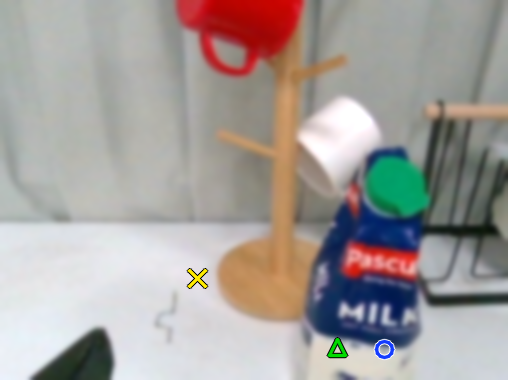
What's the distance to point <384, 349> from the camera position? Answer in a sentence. From where the picture was taken, point <384, 349> is about 0.296 m away.
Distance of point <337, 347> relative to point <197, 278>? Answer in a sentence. The distance separating point <197, 278> and point <337, 347> is roughly 0.258 m.
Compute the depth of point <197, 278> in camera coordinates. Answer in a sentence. Point <197, 278> is at a depth of 0.536 m.
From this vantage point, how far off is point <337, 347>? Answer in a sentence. The distance from the camera to point <337, 347> is 0.301 m.
